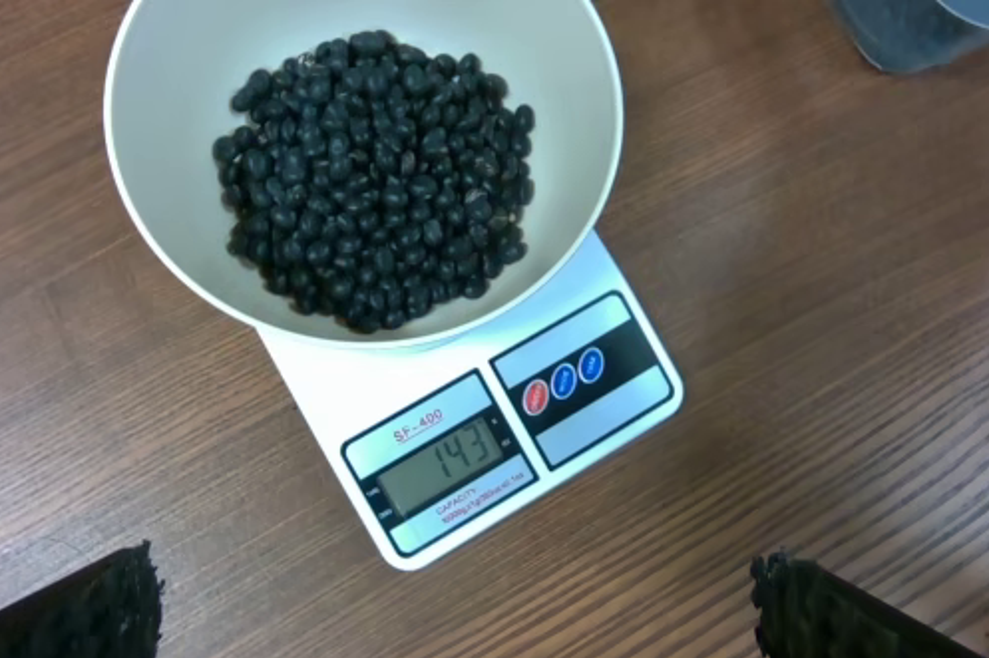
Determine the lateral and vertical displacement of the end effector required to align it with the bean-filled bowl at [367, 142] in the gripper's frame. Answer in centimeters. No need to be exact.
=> 4cm to the left, 4cm up
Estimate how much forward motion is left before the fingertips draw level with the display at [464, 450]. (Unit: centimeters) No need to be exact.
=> 16cm
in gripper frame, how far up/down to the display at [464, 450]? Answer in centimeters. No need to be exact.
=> 9cm down
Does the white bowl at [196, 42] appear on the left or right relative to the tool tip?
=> left
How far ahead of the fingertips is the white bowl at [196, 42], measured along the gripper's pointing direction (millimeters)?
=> 192mm
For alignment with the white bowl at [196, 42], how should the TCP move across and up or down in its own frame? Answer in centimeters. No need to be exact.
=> 10cm to the left, 7cm up
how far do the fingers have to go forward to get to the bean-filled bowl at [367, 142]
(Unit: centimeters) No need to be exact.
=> 20cm
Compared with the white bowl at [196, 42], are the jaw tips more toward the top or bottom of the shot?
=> bottom
